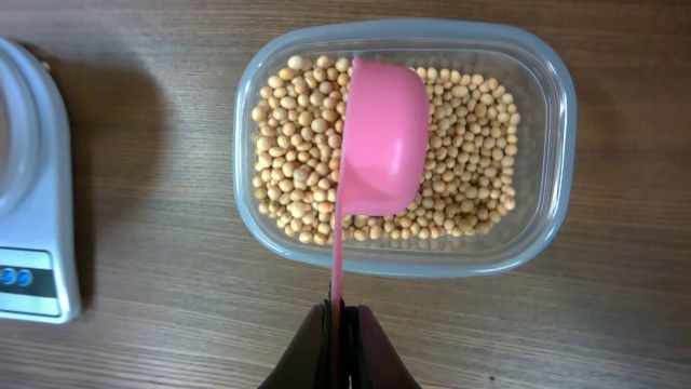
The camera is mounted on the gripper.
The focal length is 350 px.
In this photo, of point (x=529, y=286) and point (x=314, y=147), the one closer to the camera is point (x=314, y=147).
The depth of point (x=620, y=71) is 8.4 inches.
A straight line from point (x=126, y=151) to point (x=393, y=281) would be 8.7 inches long.
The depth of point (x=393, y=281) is 9.5 inches.
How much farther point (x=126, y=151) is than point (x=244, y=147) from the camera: 3.5 inches.
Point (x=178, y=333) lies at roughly 10.6 inches from the camera.
